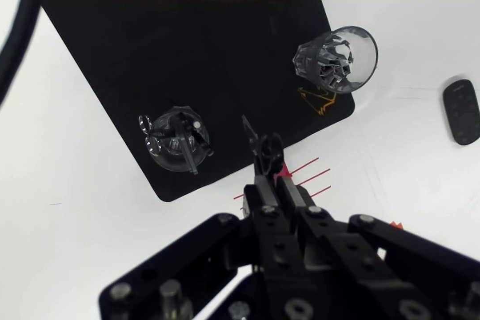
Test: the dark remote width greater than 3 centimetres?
yes
